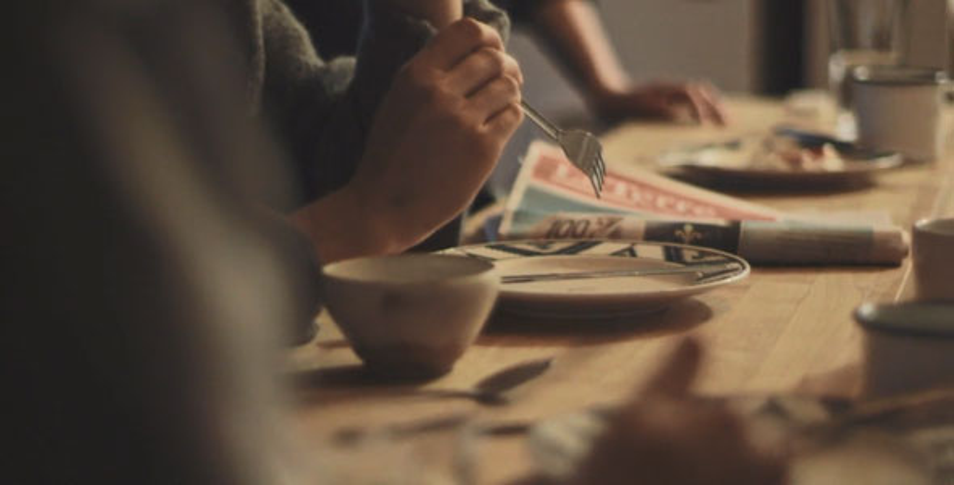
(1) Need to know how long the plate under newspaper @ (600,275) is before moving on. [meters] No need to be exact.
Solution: 0.24 m
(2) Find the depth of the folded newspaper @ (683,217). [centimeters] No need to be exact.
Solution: 188 cm
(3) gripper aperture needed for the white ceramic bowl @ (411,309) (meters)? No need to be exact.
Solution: 0.11 m
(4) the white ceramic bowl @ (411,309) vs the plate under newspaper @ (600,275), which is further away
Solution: the plate under newspaper
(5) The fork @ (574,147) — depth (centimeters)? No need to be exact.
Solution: 170 cm
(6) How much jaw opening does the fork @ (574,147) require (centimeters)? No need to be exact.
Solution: 3 cm
